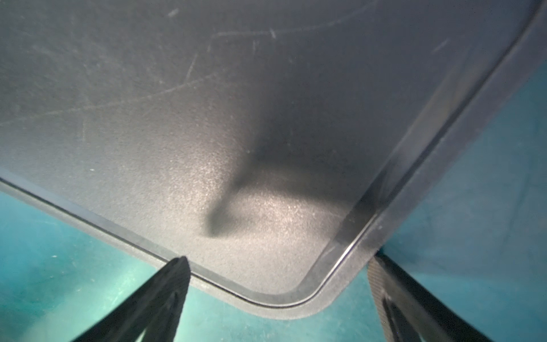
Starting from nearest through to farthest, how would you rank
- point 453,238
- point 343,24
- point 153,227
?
point 343,24 → point 453,238 → point 153,227

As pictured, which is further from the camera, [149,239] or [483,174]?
[149,239]

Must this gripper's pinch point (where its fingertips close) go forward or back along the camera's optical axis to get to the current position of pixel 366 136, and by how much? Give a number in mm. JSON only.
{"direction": "back", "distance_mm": 22}

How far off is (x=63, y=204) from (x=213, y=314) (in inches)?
4.58

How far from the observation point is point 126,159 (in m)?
0.095

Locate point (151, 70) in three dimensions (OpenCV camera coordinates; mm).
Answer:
(-48, -36, 75)

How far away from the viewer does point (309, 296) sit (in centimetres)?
10.8

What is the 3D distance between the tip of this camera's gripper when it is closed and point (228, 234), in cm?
3.1

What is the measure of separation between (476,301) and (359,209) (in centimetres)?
7.5

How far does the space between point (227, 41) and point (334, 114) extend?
0.149ft

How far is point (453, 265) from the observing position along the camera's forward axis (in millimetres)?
88

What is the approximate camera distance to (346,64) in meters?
0.065

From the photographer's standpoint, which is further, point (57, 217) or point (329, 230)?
point (57, 217)

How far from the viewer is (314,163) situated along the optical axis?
3.16 inches

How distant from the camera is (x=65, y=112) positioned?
0.090m

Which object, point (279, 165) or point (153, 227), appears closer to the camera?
point (279, 165)

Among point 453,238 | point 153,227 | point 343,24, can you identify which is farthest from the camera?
point 153,227

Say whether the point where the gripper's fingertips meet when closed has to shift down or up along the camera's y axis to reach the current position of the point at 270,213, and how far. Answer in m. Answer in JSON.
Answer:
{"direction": "up", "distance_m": 0.030}

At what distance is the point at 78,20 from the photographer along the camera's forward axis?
7.3 cm

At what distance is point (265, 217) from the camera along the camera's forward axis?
0.308 feet

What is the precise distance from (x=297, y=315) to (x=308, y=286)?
0.025 m

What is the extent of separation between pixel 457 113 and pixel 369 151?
30mm

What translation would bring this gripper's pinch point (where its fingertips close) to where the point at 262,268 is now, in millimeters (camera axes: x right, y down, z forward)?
(-6, 2, 11)

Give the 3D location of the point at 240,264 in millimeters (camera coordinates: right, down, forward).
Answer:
(-18, 51, 108)

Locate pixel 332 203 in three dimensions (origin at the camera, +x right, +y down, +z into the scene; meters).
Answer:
(0.027, 0.015, 0.086)

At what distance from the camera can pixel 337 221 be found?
0.290ft

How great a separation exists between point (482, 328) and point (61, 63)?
22.9 cm
